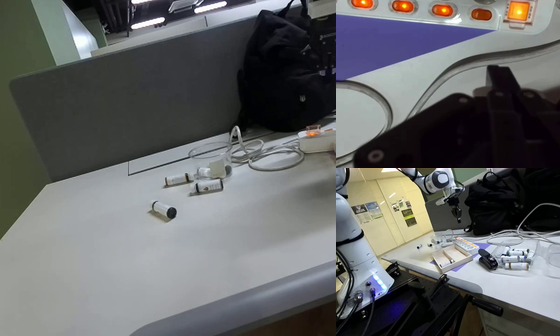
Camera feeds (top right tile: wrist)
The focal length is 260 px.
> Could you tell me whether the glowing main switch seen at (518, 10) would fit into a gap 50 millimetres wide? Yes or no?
yes
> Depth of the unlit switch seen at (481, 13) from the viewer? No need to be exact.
approximately 278 millimetres
